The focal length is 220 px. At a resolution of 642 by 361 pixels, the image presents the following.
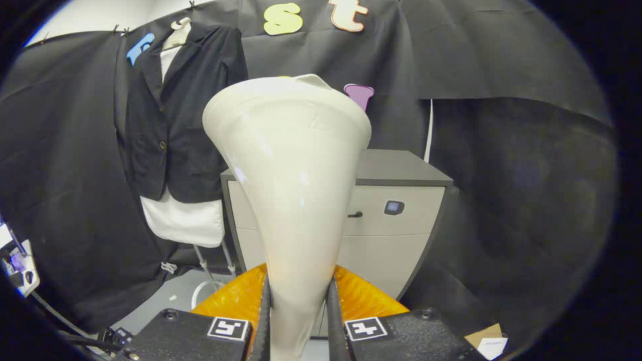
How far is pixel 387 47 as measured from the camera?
0.821m

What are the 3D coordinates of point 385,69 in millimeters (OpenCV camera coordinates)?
(327, -617, 879)

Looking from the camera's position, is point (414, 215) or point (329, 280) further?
point (414, 215)

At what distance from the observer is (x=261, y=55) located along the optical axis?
2.676 feet

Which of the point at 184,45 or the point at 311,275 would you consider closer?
the point at 311,275

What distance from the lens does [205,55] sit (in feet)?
1.428

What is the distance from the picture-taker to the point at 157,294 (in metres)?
0.950

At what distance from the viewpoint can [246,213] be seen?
0.486 metres

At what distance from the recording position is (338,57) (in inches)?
33.28

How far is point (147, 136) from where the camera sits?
45.6 cm

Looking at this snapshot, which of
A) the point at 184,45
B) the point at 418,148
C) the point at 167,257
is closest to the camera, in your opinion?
the point at 184,45

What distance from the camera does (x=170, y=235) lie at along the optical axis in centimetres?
55.5

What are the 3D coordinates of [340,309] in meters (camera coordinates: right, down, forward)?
(0.010, 0.068, 0.081)

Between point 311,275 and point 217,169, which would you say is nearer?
point 311,275

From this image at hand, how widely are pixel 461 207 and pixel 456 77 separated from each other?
59.1 cm

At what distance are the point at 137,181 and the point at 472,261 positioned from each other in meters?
1.264

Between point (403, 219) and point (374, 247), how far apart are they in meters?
0.115

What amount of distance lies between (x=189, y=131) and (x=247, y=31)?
0.760 meters

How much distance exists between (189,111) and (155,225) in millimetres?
442

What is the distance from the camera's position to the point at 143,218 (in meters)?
1.059

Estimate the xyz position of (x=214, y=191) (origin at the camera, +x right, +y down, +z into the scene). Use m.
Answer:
(-0.290, 0.036, 0.537)

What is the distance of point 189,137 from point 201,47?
12.59 inches

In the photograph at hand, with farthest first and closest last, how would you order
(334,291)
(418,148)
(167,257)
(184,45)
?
1. (167,257)
2. (418,148)
3. (184,45)
4. (334,291)
